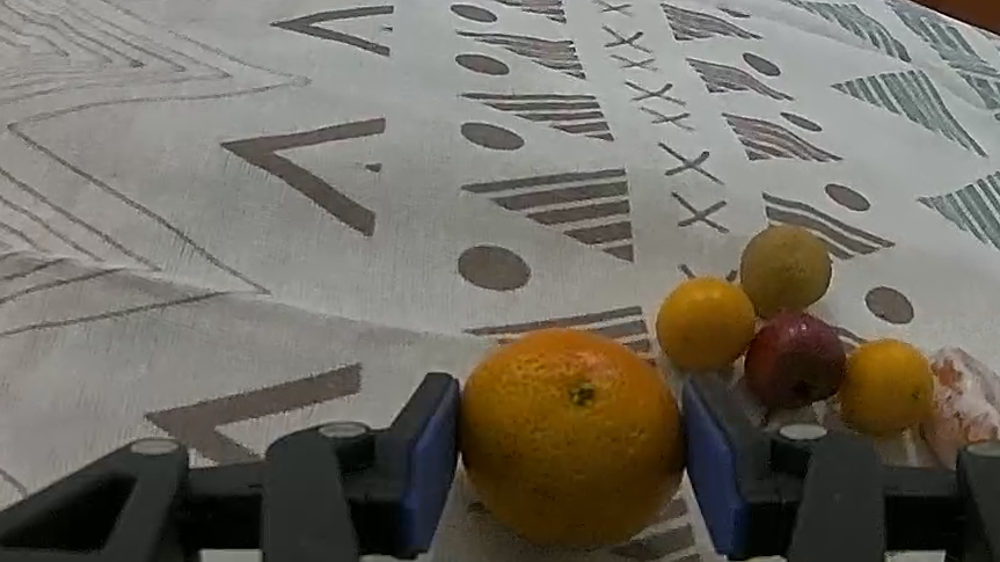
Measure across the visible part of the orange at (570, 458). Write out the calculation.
Real size ≈ 3.6 cm
Edges: (570, 329), (570, 545)
Apparent size = 545 - 329 = 216 px
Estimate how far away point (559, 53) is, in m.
0.322
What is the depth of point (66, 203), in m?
0.185
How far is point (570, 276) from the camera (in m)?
0.226
